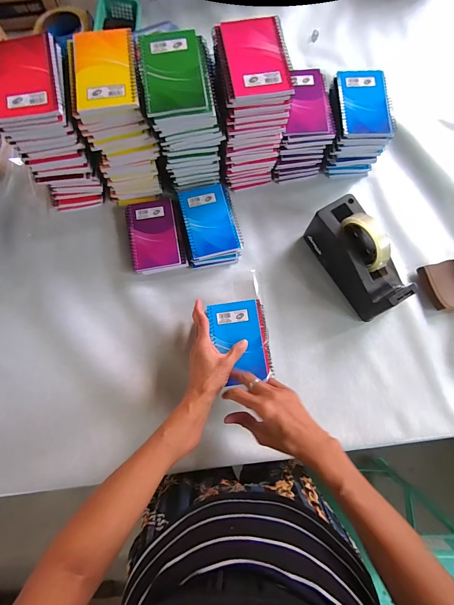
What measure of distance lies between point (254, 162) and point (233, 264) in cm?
18.8

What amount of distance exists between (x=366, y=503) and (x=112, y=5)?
103.3 centimetres

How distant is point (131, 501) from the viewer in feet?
1.100

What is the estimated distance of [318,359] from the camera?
0.539 m

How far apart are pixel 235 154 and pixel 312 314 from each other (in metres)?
0.313

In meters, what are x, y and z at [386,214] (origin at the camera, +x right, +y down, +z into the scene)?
(0.323, -0.177, 0.606)

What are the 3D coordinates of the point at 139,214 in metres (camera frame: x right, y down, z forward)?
(-0.163, -0.163, 0.556)

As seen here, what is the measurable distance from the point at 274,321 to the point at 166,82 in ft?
1.304

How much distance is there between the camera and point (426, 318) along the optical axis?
0.559m

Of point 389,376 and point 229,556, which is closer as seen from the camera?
point 229,556

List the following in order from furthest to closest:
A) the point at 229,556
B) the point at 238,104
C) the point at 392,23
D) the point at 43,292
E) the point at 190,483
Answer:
the point at 392,23 > the point at 43,292 > the point at 190,483 > the point at 238,104 > the point at 229,556

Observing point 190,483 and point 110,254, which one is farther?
point 110,254

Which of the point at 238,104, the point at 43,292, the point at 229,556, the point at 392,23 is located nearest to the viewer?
the point at 229,556

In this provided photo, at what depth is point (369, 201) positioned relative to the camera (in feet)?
2.020

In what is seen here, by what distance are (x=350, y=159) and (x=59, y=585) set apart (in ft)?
2.428

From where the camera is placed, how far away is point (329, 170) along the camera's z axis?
614 mm

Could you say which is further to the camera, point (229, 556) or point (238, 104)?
point (238, 104)

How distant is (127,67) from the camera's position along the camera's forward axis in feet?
1.371

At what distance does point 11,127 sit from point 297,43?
65.8cm

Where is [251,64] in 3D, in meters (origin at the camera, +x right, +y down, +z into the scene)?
(0.034, -0.328, 0.413)

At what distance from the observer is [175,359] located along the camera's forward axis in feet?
1.714

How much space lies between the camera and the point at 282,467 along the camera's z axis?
1.880 feet

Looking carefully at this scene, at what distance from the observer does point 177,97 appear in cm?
40.1
